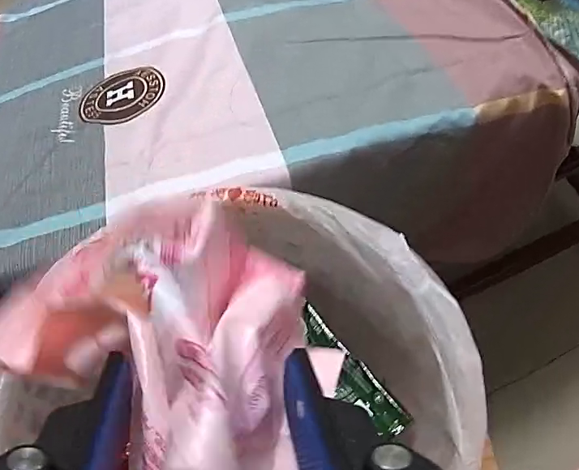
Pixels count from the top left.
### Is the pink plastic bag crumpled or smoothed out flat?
Crumpled.

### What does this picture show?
A gripper holds a crumpled pink plastic bag over a bin with a white liner, beside a bed or table covered in checked pink and grey fabric.

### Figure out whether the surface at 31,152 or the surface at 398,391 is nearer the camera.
the surface at 398,391

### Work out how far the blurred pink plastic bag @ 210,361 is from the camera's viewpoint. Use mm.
roughly 116 mm

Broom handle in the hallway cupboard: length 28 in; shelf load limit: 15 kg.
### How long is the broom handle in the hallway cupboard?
28 in.

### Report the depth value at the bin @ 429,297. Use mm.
roughly 258 mm

